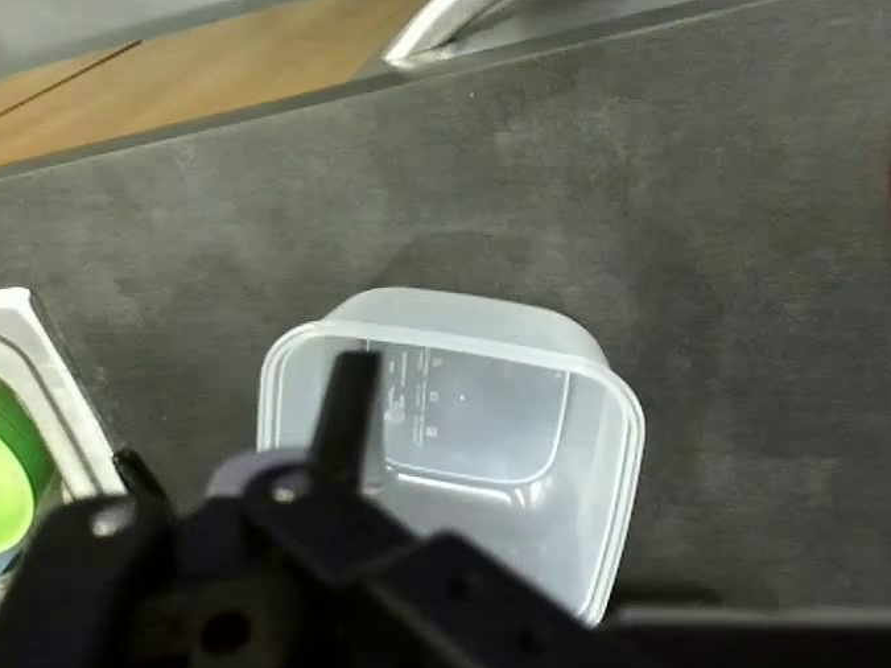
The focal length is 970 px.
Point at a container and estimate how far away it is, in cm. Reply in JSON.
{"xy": [504, 458], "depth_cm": 53.9}
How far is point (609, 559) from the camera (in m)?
0.448
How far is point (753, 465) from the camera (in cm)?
52.4
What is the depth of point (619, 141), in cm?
45.3
